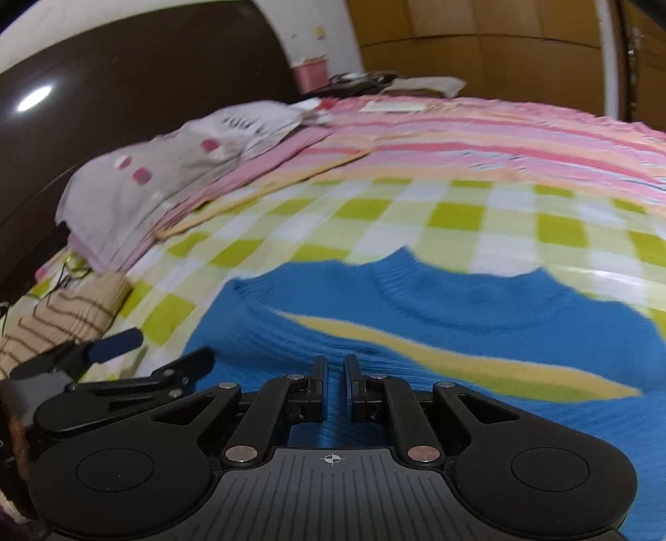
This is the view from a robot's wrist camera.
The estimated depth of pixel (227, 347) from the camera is 20.1 cm.
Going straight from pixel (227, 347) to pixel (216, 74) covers 108.6 cm.
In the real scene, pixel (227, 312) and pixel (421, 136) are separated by 55.7 cm, point to point.
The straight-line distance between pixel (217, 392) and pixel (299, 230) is 28.3 cm.
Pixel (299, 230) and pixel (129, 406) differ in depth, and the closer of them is pixel (129, 406).
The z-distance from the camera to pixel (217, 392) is 8.3 cm.
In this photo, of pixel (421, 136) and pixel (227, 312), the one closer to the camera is pixel (227, 312).
